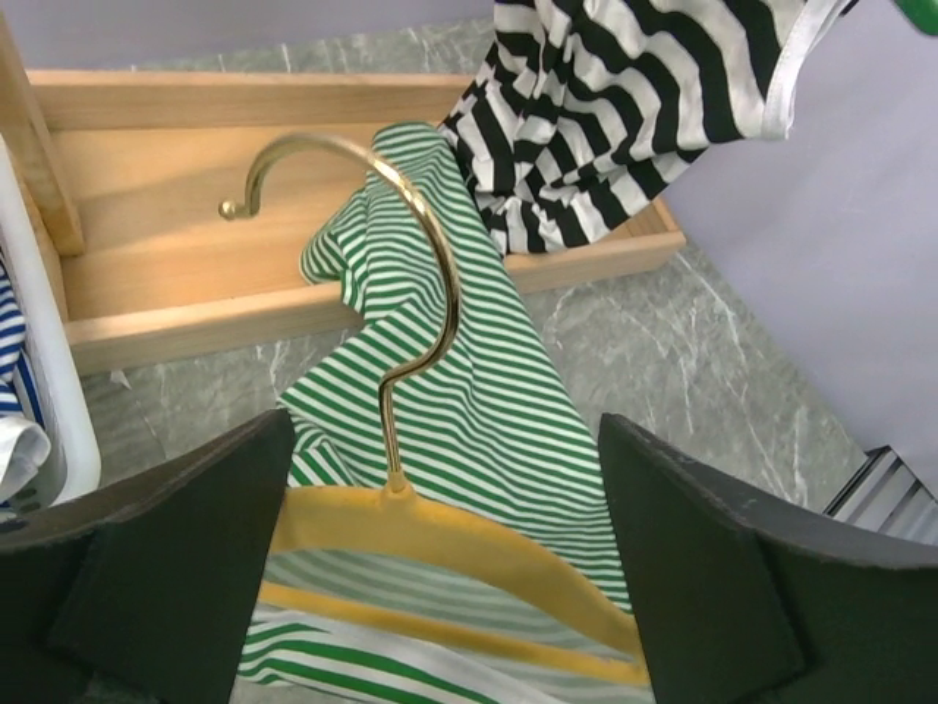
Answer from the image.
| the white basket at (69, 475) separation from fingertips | 9.2 in |
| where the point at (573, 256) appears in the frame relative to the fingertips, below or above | above |
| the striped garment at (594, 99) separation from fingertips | 14.7 in |
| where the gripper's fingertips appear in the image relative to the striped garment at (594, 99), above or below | below |
